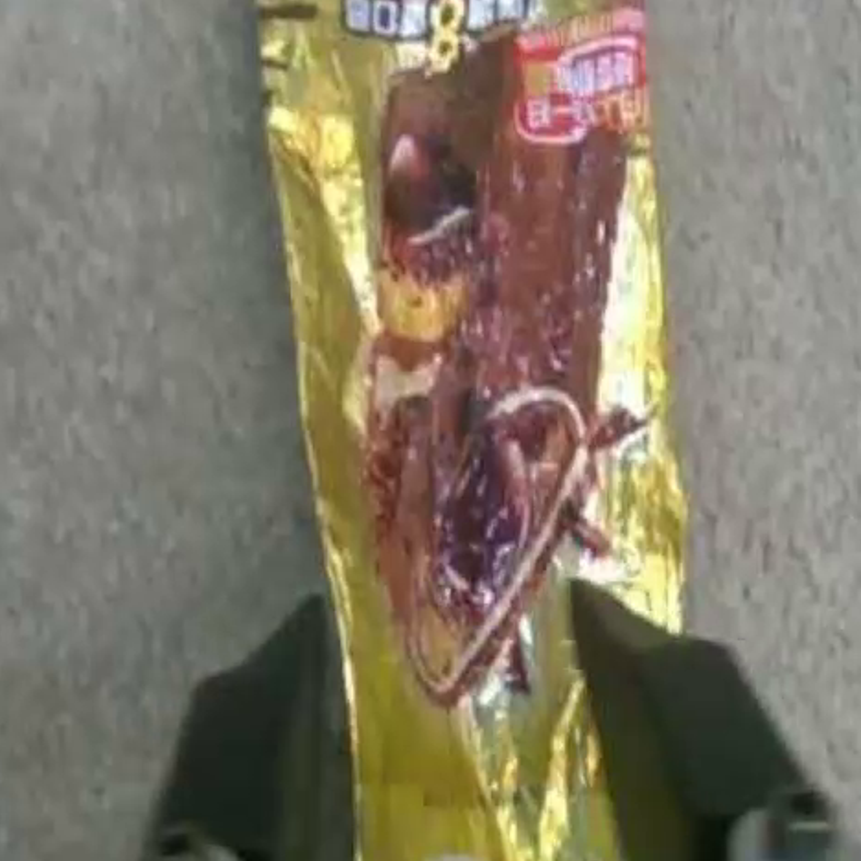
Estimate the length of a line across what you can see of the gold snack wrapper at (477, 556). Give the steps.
Actual span ≈ 6.1 cm
Opposite edges: (325, 568), (683, 541)
Span in the image = √((683 − 325)² + (568 − 541)²) = 359 px
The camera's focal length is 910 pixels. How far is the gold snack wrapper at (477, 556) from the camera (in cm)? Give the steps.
Distance = focal length × actual span ÷ span in the image = 910 × 6.1 ÷ 359 = 15.5 cm
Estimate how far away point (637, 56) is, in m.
0.162
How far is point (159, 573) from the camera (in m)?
0.146
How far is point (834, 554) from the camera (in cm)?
17.4
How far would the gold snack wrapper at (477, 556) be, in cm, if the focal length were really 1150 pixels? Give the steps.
Distance = focal length × actual span ÷ span in the image = 1150 × 6.1 ÷ 359 = 19.5 cm
